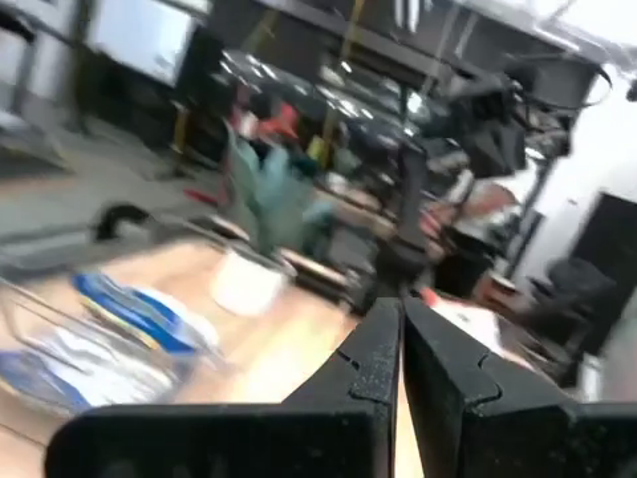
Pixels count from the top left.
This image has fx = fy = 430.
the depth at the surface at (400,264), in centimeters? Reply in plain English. As far as I can tell, the surface at (400,264) is 73.2 cm from the camera.
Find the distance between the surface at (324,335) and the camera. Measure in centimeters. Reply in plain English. The surface at (324,335) sits 65.9 cm from the camera.
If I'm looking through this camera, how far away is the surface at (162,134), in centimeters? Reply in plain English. The surface at (162,134) is at a depth of 523.2 cm.
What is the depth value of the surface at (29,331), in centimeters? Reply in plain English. In this image, the depth of the surface at (29,331) is roughly 42.2 cm.
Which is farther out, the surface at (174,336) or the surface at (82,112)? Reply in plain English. In this photo, of the surface at (174,336) and the surface at (82,112), the more distant one is the surface at (82,112).
